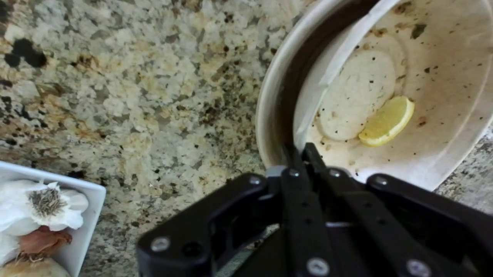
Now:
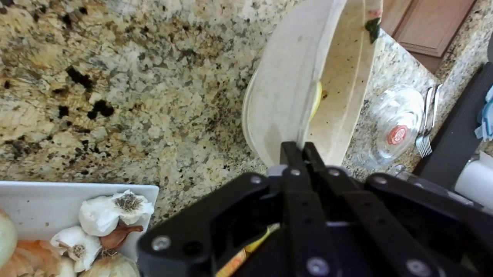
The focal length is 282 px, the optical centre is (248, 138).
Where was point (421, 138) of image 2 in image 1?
out of view
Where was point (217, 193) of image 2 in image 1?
on the gripper
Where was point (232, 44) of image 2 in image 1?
out of view
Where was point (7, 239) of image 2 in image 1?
out of view
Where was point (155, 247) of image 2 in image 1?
on the gripper
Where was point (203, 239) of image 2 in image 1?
on the gripper
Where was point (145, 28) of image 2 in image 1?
out of view
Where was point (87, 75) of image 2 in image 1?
out of view
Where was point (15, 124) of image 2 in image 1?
out of view
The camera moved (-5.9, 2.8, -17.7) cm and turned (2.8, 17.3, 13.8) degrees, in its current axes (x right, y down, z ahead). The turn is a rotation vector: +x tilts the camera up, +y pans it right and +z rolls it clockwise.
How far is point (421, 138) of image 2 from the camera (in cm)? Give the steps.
Same point in image 1: out of view, so can't triangulate
Depth by eye: about 74.1 cm
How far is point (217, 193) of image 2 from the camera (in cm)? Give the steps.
Same point in image 1: it moves with the camera, so can't triangulate
Depth by eye: about 11.1 cm
